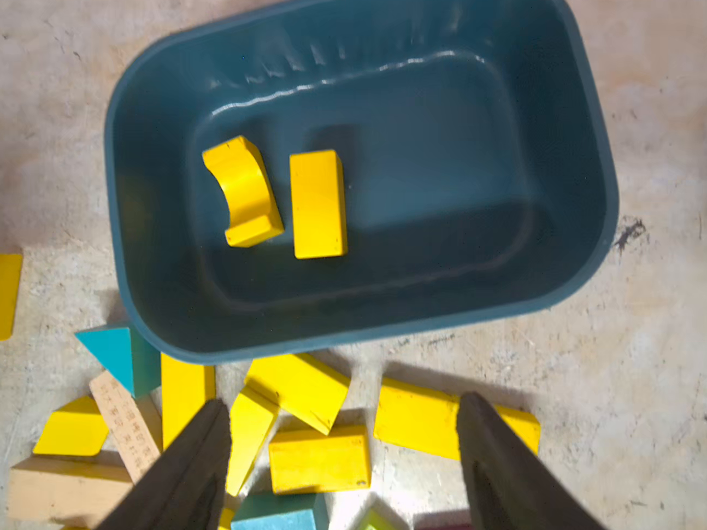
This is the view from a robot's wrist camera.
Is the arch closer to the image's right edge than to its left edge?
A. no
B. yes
A.
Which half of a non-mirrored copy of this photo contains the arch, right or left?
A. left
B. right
A.
